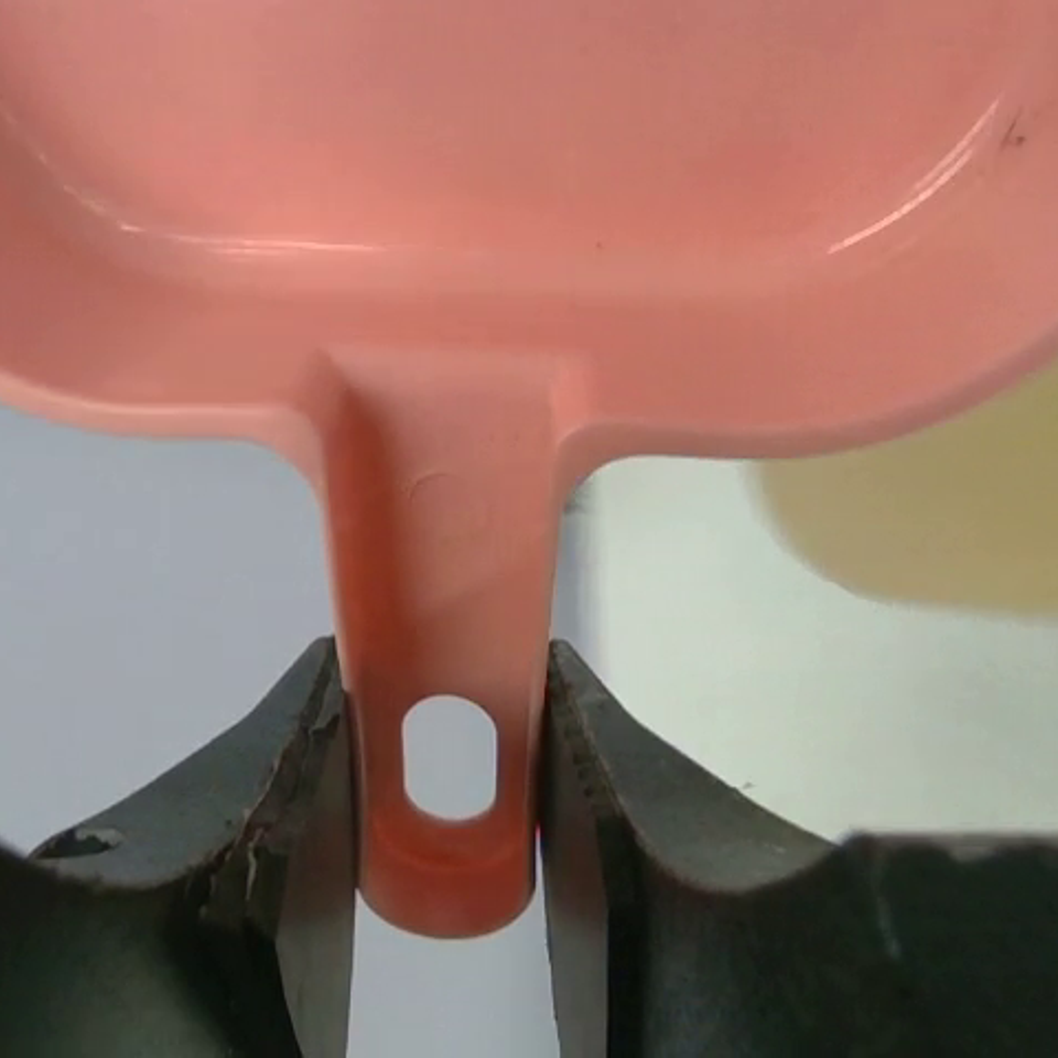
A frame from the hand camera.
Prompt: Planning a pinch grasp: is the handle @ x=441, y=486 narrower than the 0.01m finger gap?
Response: No

